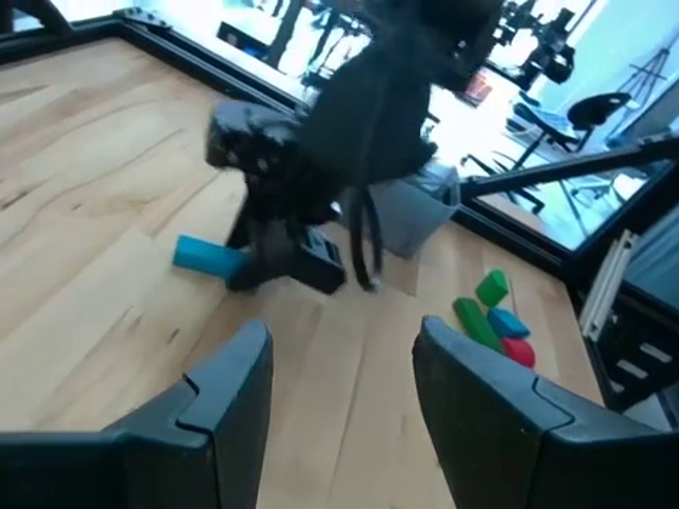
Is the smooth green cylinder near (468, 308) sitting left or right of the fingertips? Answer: right
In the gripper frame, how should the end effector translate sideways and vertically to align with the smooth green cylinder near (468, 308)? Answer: right by 16.6 cm, then down by 15.5 cm
